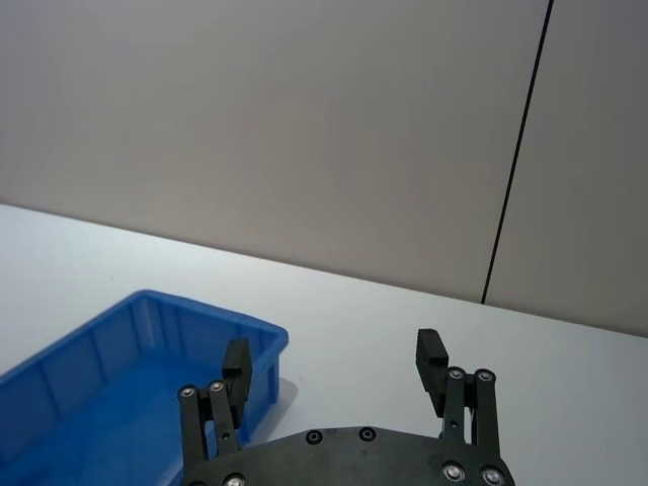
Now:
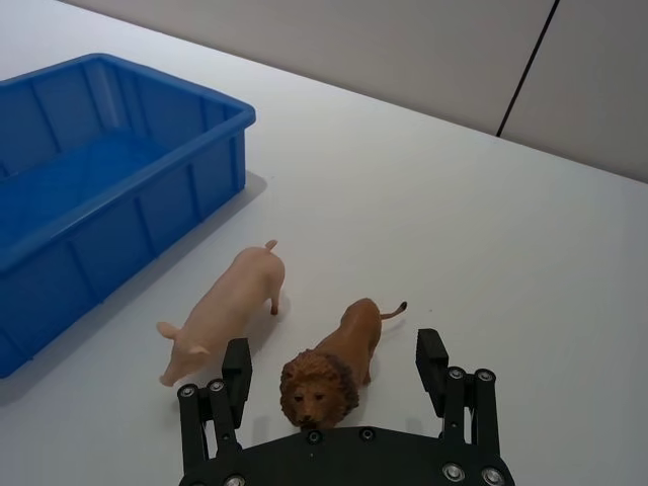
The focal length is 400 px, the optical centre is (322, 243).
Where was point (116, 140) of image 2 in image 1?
[154, 360]
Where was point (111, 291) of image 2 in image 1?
out of view
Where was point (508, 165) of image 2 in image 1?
[501, 333]
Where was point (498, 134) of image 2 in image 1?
[483, 300]
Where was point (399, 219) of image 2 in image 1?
[422, 408]
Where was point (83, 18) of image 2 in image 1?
[105, 234]
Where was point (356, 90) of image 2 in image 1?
[353, 274]
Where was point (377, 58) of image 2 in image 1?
[367, 248]
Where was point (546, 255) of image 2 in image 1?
[561, 426]
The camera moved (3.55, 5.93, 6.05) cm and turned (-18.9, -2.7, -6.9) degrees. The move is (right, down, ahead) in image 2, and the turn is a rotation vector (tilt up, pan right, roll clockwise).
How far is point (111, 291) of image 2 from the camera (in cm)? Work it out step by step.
In image 1: out of view, so can't triangulate
Estimated depth: about 25.5 cm
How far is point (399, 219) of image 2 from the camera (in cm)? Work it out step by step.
In image 1: (422, 408)
Lens distortion: small
With the camera's turn undone = (422, 408) rotated by (18.9, 2.7, 6.9) degrees = (422, 280)
Shift in y = 280 - 219 = 61 px
Pixels from centre = 280 - 243 = 37 px
Depth = (focal length * move down - pixels from centre * move ahead) / shift = (400 * 5.93 - 37 * 6.05) / 61 = (2372 - 223.85) / 61 = 2148.15 / 61 = 35.2 cm
